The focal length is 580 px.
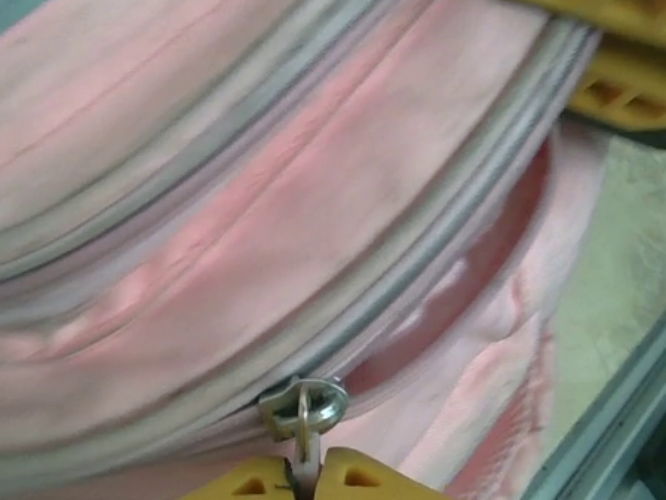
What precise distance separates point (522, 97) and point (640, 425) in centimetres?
31.0

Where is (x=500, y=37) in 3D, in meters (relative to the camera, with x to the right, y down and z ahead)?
(0.033, -0.042, 0.119)

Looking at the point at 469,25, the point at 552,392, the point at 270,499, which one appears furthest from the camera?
the point at 552,392

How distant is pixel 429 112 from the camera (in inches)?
4.54

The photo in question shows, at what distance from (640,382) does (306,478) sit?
35.6 centimetres

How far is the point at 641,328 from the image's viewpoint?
0.395 m

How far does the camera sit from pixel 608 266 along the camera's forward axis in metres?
0.408

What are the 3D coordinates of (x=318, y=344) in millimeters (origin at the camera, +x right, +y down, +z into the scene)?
(-3, 16, 96)

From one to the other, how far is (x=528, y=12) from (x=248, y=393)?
0.092m

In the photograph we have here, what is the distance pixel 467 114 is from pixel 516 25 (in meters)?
0.021

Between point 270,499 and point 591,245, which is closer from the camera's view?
point 270,499

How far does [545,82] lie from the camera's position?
0.119 m

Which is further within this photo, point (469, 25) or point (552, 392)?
point (552, 392)

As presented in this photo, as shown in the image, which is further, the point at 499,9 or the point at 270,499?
the point at 499,9

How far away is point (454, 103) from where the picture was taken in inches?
4.57

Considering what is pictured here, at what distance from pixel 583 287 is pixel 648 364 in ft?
0.215

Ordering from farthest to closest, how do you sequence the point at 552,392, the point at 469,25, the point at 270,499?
the point at 552,392, the point at 469,25, the point at 270,499

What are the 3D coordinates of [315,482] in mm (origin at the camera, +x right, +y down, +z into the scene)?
(-2, 32, 79)

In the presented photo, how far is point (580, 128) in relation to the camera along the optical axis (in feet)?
0.512

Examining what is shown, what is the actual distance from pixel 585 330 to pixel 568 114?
253 mm

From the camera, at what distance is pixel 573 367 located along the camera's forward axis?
34.8 centimetres

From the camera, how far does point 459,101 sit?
0.381 ft

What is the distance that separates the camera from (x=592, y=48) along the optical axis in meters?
0.127
